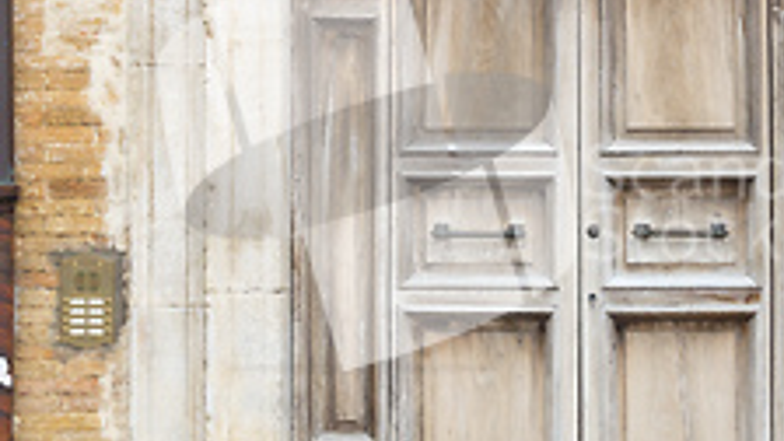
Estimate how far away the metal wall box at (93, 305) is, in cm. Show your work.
Opposite edges: (89, 250), (89, 347)
True size ≈ 32.9 cm
Apparent size = 347 − 250 = 97 px
Focal length ≈ 1460 px
Distance = focal length × true size ÷ apparent size = 1460 × 32.9 ÷ 97 = 495.2 cm
